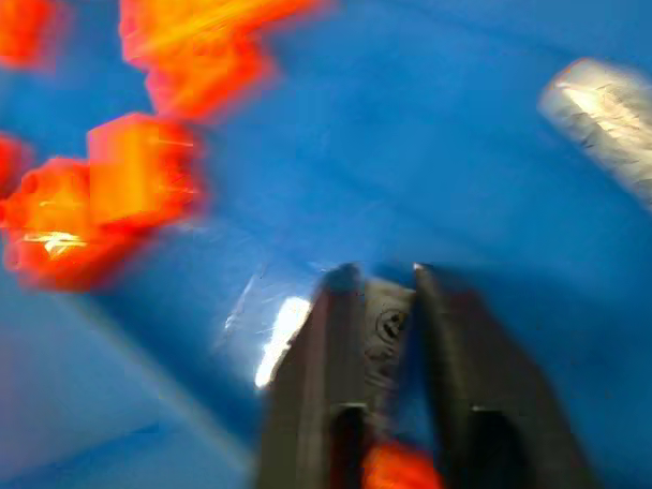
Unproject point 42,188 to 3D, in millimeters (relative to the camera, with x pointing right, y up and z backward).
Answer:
(-88, 17, -130)

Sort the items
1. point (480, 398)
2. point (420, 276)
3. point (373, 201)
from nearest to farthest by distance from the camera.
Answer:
1. point (480, 398)
2. point (420, 276)
3. point (373, 201)

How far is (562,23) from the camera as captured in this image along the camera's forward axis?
0.10m

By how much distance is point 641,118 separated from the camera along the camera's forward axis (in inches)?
3.69

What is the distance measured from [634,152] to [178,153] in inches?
4.85

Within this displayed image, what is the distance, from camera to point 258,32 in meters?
0.14

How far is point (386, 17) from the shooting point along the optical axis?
124mm

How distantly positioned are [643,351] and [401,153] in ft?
0.23

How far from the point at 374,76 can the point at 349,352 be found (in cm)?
8.6

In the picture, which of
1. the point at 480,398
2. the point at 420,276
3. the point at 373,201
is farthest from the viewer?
the point at 373,201

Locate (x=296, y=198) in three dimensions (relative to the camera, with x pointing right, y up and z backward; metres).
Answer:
(-0.009, 0.013, -0.124)

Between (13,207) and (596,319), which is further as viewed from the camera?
(13,207)

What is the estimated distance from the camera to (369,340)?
9.1 cm

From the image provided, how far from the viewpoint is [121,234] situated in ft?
0.44

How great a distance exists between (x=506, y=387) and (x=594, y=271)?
48mm

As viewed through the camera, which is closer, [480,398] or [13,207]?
[480,398]

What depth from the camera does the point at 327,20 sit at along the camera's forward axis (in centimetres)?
13.0

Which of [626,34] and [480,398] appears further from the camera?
[626,34]

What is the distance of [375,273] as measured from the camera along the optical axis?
11.1cm

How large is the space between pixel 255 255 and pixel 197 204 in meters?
0.03

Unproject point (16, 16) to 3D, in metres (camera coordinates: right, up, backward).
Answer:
(-0.134, 0.099, -0.181)

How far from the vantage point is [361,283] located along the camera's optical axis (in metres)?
0.09

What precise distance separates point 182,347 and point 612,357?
11.0 centimetres
